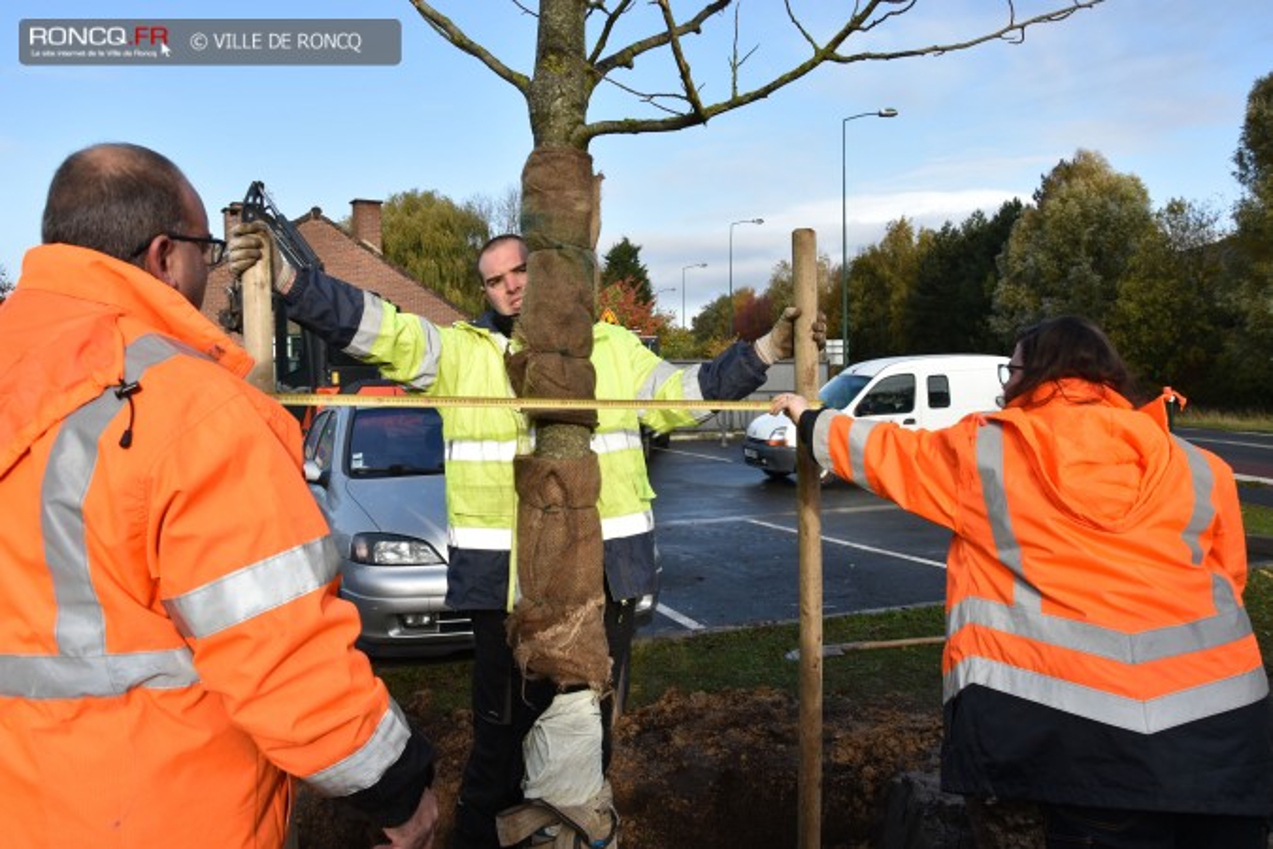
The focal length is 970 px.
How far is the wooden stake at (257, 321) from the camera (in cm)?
248.8
